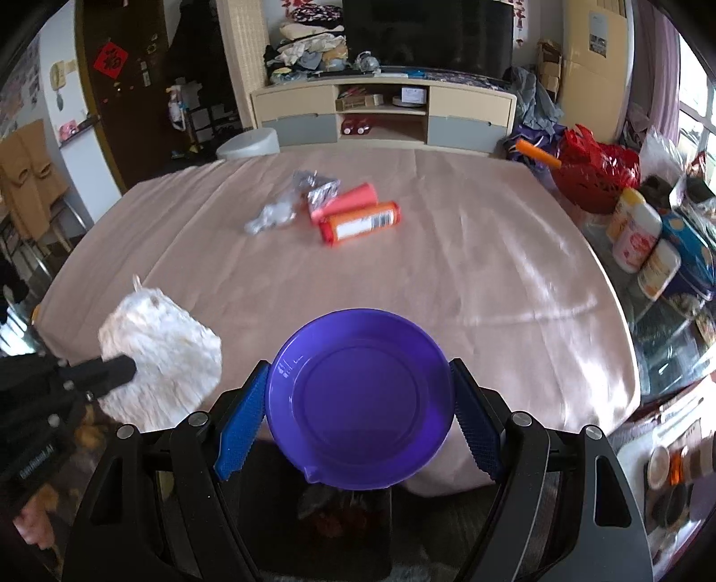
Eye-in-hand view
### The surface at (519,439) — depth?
Around 6.0cm.

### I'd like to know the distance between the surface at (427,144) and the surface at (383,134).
Around 27.0cm.

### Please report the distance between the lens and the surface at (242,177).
Around 46.5cm.

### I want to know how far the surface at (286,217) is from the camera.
Around 33.0cm.

